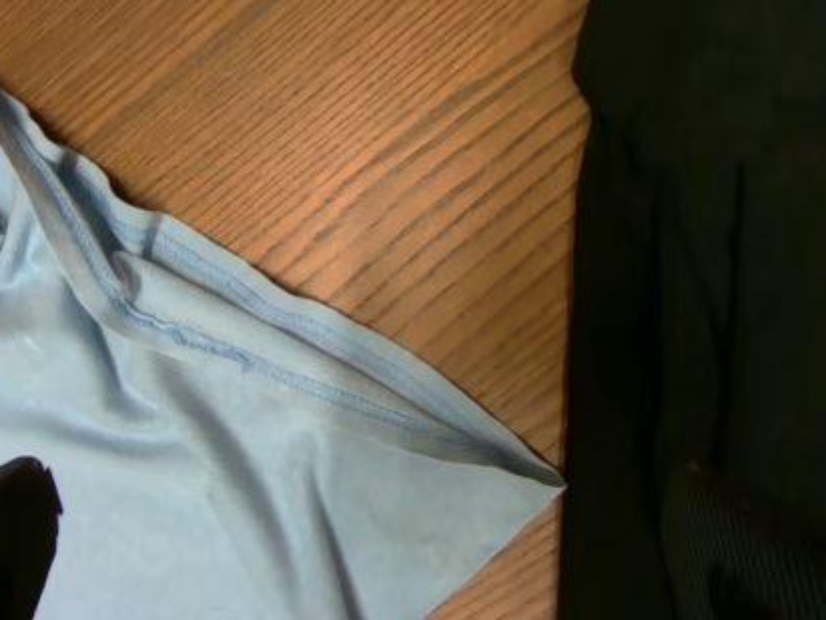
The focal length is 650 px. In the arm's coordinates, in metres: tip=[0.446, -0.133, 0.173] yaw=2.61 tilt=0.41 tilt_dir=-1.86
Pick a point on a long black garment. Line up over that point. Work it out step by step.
Long black garment: pixel (766, 199)
Going straight down, the gripper lands at: (406, 328)
Error right in the image ≈ 0.139 m
Error up in the image ≈ 0.053 m
Image right, in the arm's axes = (cos(yaw), sin(yaw)) = (cos(2.61), sin(2.61)) = (-0.862, 0.507)
Image up, in the arm's axes = (-sin(yaw), cos(yaw)) = (-0.507, -0.862)
Move = error right · image right + error up · image up = 0.139 · (-0.862, 0.507) + 0.053 · (-0.507, -0.862) = (-0.147, 0.025) m
Goal = tip + move = (0.446, -0.133) + (-0.147, 0.025) = (0.299, -0.108) m
Distance to move = √((-0.147)² + 0.025²) = 0.149 m
Lined up before moving (within 0.02 m)? 0.149 ≥ 0.02, so no
